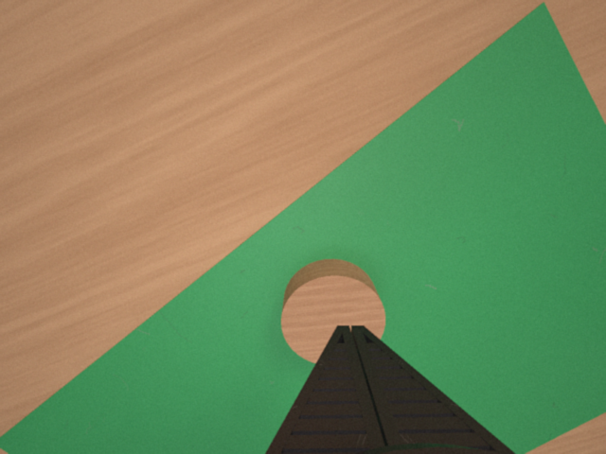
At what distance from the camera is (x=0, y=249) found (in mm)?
171

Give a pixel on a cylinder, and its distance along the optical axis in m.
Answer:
(328, 305), 0.156 m

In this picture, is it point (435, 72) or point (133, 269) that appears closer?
point (435, 72)

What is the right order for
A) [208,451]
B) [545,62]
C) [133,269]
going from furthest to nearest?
[208,451] → [133,269] → [545,62]

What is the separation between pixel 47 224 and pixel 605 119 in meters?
0.28

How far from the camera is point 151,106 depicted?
0.489 ft

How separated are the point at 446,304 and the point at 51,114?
0.23 metres

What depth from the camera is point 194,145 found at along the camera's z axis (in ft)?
0.51

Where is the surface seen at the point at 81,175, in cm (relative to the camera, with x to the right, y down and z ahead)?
(-11.1, -2.6, 15.9)

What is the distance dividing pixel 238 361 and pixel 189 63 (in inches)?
6.42

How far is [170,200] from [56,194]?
5.8 cm

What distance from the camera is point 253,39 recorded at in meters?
0.14

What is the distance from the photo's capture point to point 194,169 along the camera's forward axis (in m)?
0.16

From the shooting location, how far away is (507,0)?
5.35 inches

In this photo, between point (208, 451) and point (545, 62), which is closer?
point (545, 62)

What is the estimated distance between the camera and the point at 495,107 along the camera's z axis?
148 mm

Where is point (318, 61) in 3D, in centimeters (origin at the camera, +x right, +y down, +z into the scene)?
(0.7, -7.5, 14.3)

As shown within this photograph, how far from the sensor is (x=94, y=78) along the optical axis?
0.15 m
